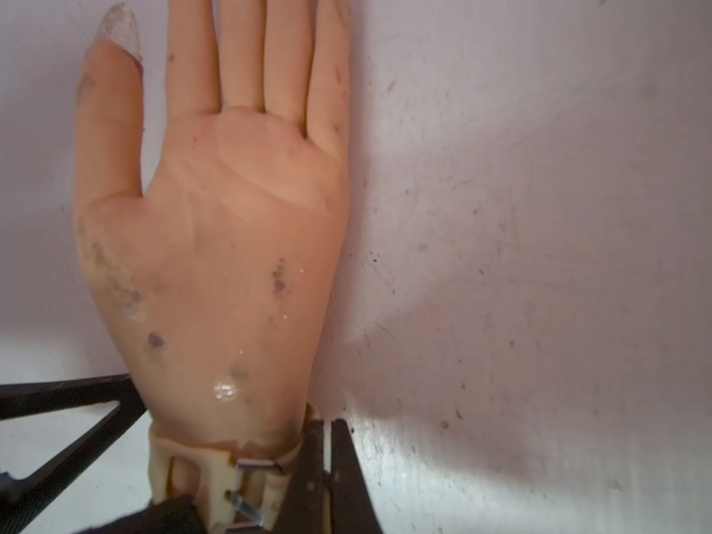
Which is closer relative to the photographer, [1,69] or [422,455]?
[422,455]

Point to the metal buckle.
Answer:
[256, 465]

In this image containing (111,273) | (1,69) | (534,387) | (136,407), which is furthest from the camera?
(1,69)

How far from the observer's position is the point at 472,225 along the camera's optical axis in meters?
0.103

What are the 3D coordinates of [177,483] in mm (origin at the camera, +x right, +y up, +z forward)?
(-55, -62, 89)

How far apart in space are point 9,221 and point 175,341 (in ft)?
0.613

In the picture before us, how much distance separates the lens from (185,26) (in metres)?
0.097

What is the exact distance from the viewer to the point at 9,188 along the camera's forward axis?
16.9cm

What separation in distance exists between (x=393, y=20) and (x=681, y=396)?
0.140 meters

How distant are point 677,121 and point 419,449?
0.404ft

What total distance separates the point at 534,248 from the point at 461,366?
0.143 feet

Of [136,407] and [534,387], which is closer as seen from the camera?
[534,387]

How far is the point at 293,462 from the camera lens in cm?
9.7

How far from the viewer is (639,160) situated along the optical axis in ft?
0.299

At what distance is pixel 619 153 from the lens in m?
0.092

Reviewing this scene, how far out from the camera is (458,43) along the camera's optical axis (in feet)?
0.331

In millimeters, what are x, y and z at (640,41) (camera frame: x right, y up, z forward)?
(81, 60, 90)

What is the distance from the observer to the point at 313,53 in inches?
4.00
